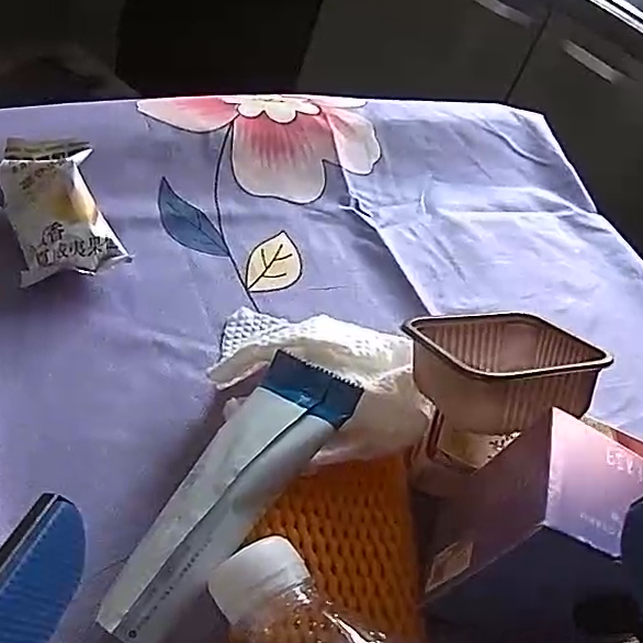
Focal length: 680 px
**Someone faces the lens and wants the snack packet at 55,209. Starting from the blue-and-white tube, which way should they reach, their left or right?
A: right
B: left**
A

**If the photo were rotated a quarter turn clockwise, would the snack packet at 55,209 end up nearer the bottom or top?
A: bottom
B: top**
B

**Moving the blue-and-white tube which way, right or left, would make it less off-centre in the picture?
A: right
B: left**
A

